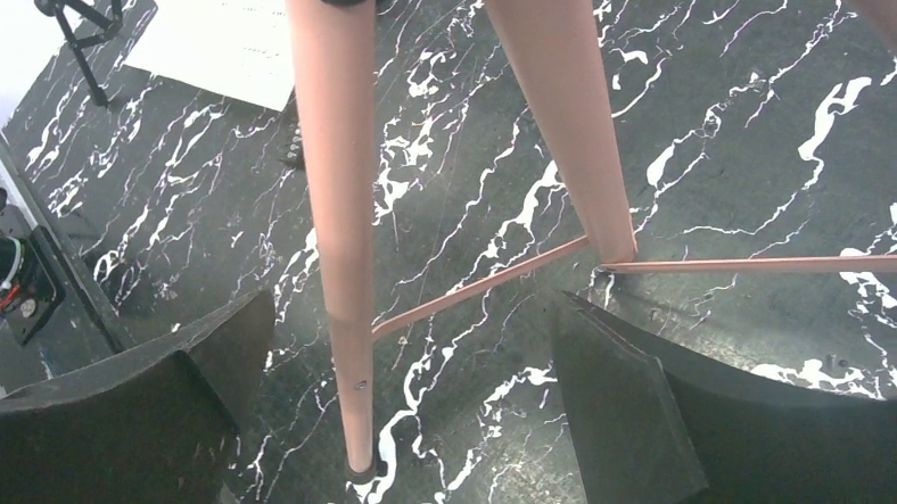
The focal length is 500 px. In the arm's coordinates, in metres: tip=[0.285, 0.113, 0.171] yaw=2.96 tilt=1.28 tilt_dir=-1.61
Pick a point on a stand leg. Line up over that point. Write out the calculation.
Stand leg: pixel (331, 31)
Spot straight below the gripper: (409, 299)
Gap right in the image ≈ 0.028 m (as if seen from straight overhead; perspective puts the point's pixel left of the landing spot)
Gap up in the image ≈ 0.016 m
Image right, in the arm's axes = (cos(yaw), sin(yaw)) = (cos(2.96), sin(2.96)) = (-0.984, 0.181)
Image up, in the arm's axes = (-sin(yaw), cos(yaw)) = (-0.181, -0.984)
Move = gap right * image right + gap up * image up = 0.028 * (-0.984, 0.181) + 0.016 * (-0.181, -0.984) = (-0.030, -0.011) m
Goal = tip + move = (0.285, 0.113) + (-0.030, -0.011) = (0.255, 0.102) m
Length of the move = sqrt((-0.030)^2 + (-0.011)^2) = 0.032 m
Already lined up (within 0.02 m)? 0.032 >= 0.02, so no
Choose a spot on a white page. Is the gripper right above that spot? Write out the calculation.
White page: pixel (214, 40)
Spot straight below the gripper: (409, 299)
Gap right in the image ≈ -0.254 m
Gap up in the image ≈ 0.300 m
Image right, in the arm's axes = (cos(yaw), sin(yaw)) = (cos(2.96), sin(2.96)) = (-0.984, 0.181)
Image up, in the arm's axes = (-sin(yaw), cos(yaw)) = (-0.181, -0.984)
Move = gap right * image right + gap up * image up = -0.254 * (-0.984, 0.181) + 0.300 * (-0.181, -0.984) = (0.196, -0.341) m
Goal = tip + move = (0.285, 0.113) + (0.196, -0.341) = (0.481, -0.228) m
Length of the move = sqrt(0.196^2 + (-0.341)^2) = 0.393 m
Lined up (within 0.02 m)? 0.393 >= 0.02, so no
